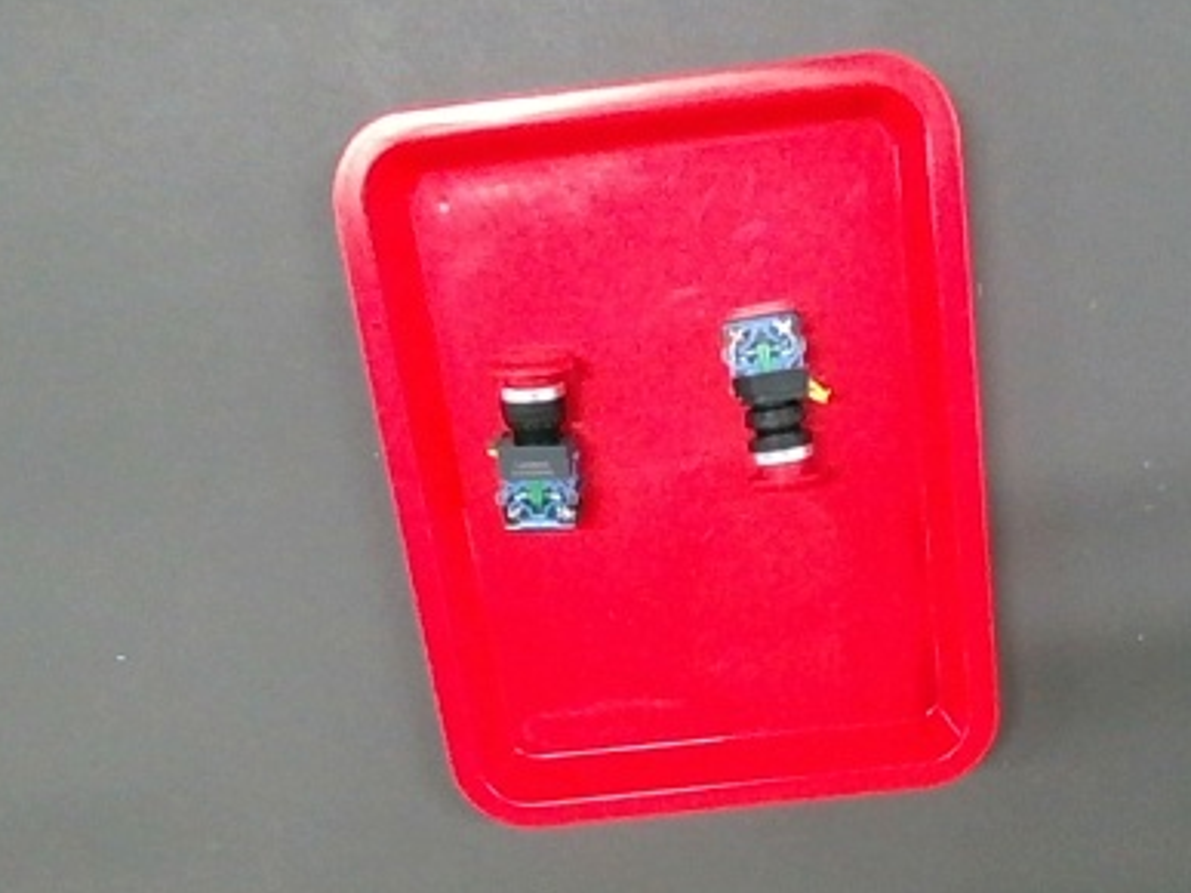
Operator: In the real world, how wide is the red tray in cm?
Robot: 26.5cm.
Operator: Along the viewing direction, how far away is the red tray in cm?
Robot: 58.4cm.
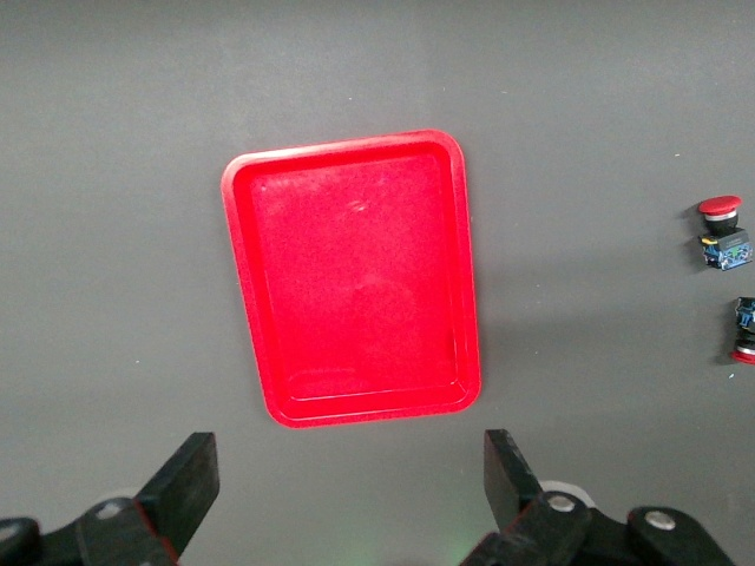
Operator: Along the viewing direction, how far away is the red tray in cm?
Robot: 53.3cm.
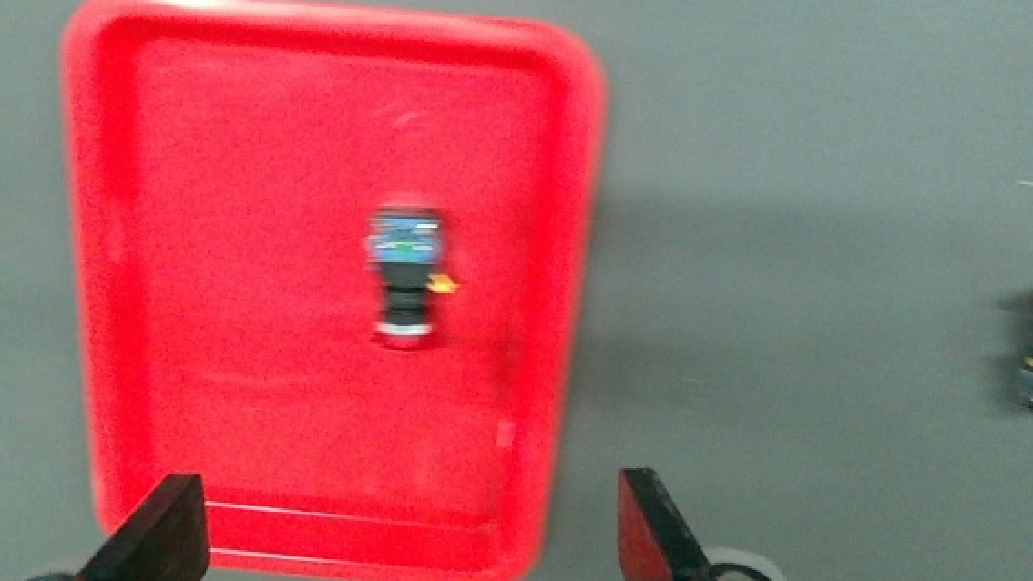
Operator: Along the viewing direction, how far away is the red tray in cm?
Robot: 37.9cm.
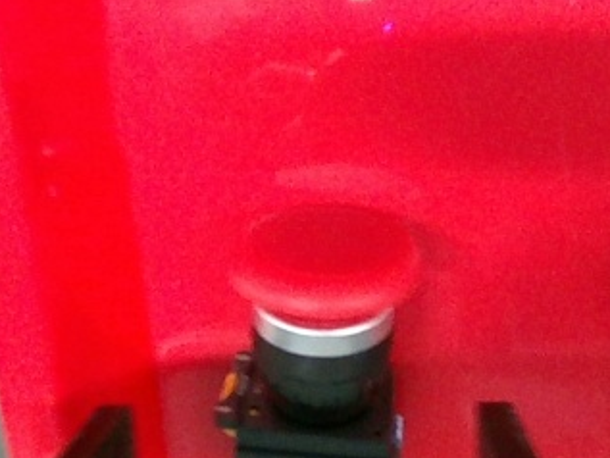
Operator: Along the viewing direction, how far away is the red-capped button in cm?
Robot: 14.7cm.
